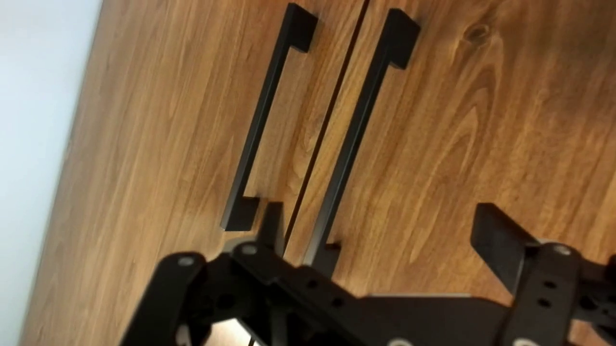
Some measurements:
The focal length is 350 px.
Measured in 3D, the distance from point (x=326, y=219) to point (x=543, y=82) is 16.6 cm.
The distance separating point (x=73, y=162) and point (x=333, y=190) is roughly 62.6 cm.
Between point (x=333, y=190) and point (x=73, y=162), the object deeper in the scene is point (x=73, y=162).
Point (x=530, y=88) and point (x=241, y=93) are 27.6 cm apart.
